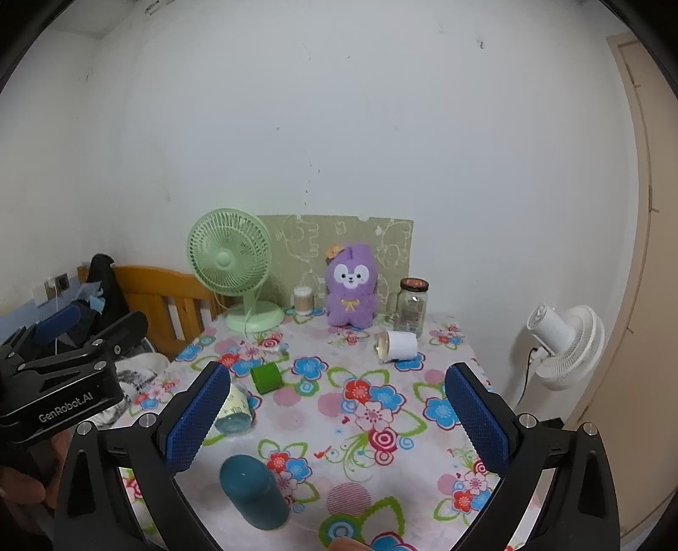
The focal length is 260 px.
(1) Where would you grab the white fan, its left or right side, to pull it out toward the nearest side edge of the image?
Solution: right
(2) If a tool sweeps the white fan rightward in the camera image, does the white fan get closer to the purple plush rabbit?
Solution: no
